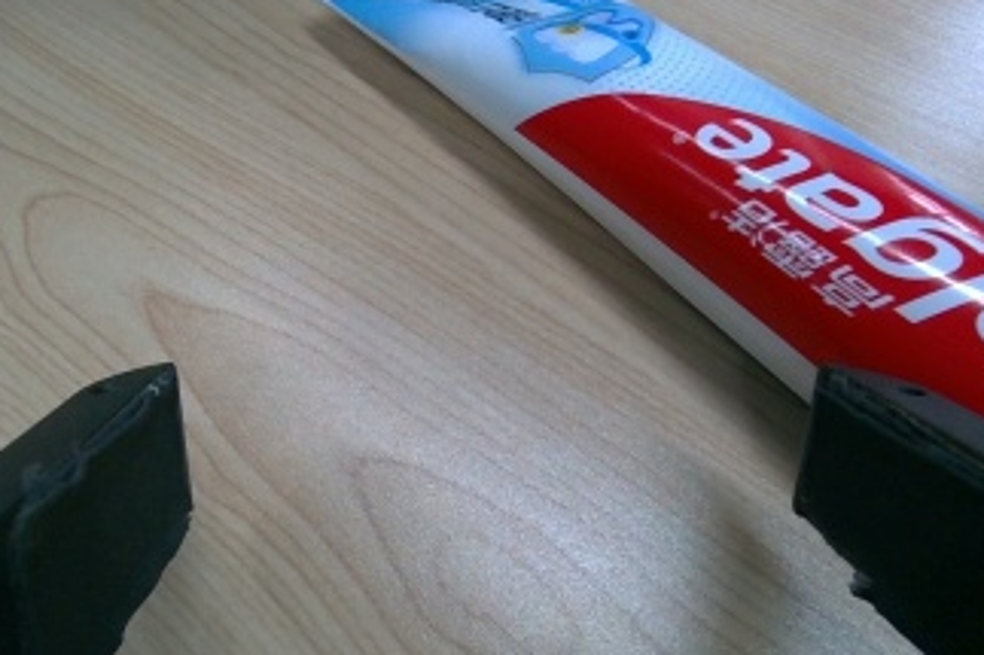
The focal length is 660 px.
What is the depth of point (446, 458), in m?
0.116
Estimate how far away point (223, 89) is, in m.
0.167
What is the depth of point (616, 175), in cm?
12.0
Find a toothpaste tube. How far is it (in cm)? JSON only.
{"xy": [833, 260], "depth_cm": 9.7}
